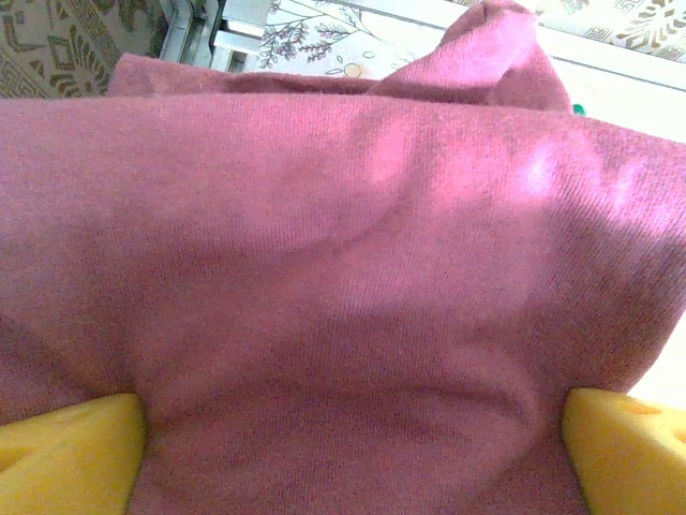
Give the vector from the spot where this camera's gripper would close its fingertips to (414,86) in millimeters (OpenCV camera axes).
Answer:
(14, -76, 6)

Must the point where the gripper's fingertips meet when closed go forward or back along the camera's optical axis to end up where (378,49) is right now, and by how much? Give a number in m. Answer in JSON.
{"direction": "forward", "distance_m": 0.134}

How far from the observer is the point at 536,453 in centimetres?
8.7

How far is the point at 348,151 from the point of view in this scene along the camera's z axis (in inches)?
2.97

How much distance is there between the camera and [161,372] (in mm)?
79

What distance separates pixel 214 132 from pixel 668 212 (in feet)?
0.270

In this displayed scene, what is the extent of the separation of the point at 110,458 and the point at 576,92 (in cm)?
27.4

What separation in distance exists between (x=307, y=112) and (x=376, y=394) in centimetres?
5.6

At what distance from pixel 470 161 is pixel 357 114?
23mm

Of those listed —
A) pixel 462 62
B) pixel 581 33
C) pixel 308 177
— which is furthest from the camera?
pixel 581 33

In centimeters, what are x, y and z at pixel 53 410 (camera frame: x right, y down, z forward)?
(-5.7, 2.9, 8.0)

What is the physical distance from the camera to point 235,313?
0.255 feet

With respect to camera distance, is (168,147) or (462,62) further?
(462,62)

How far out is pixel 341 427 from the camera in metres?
0.081

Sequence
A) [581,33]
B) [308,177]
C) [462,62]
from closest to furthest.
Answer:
[308,177] < [462,62] < [581,33]

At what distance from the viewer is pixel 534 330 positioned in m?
0.083

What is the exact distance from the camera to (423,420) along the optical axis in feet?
0.264

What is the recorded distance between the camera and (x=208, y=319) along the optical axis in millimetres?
78

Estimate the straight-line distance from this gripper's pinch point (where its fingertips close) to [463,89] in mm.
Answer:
80

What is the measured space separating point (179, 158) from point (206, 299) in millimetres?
26

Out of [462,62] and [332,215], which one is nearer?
[332,215]

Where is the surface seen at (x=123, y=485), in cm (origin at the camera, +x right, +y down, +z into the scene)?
(-4.6, 4.7, 8.6)

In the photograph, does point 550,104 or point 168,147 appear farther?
point 550,104

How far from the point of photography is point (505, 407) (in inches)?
3.24

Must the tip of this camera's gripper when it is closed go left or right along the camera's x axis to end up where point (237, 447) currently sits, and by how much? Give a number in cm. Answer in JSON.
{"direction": "left", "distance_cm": 2.3}

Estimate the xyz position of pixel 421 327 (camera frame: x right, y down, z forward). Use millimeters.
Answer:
(14, 13, 78)
